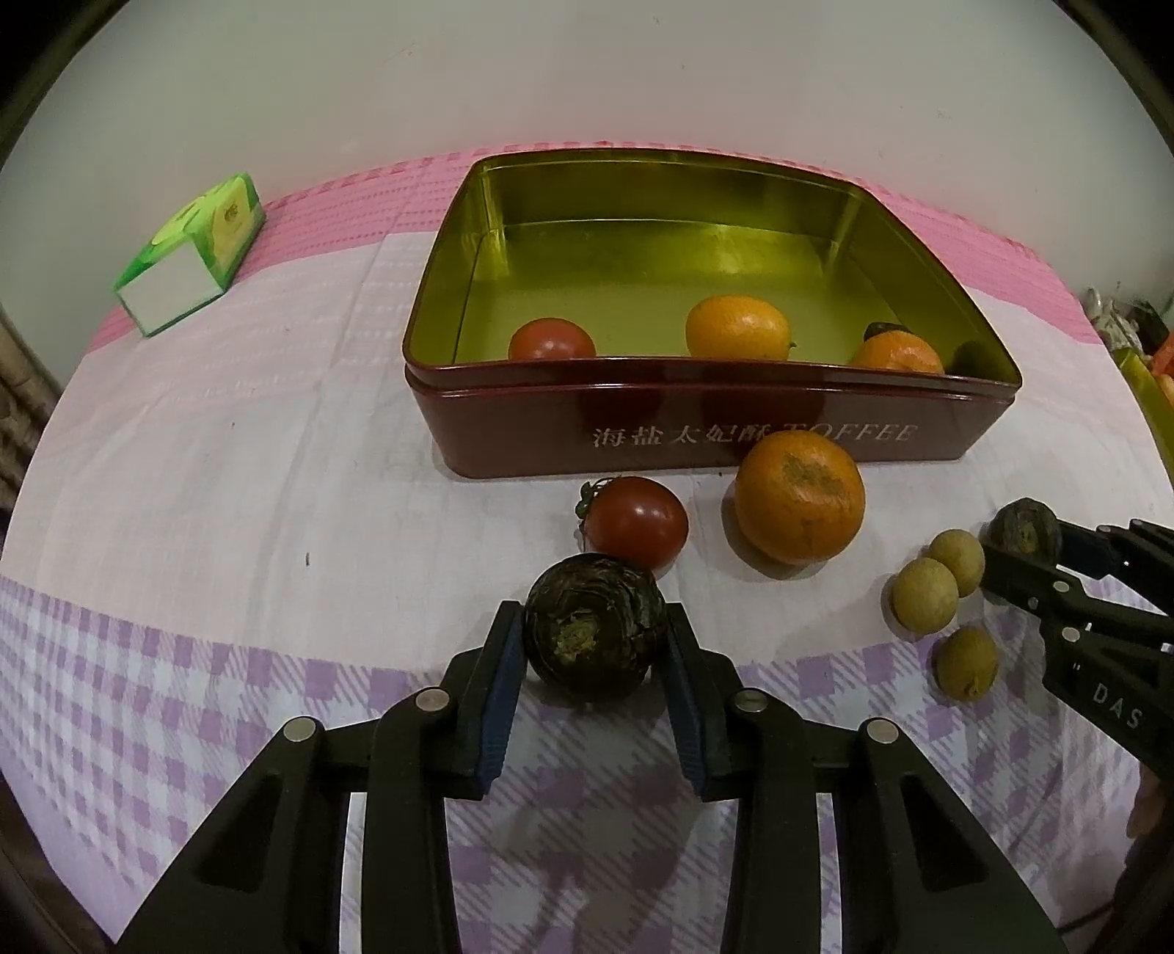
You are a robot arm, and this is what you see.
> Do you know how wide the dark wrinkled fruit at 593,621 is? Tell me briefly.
I'd put it at 35 mm.
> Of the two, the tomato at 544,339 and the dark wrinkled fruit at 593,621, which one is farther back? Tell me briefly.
The tomato is more distant.
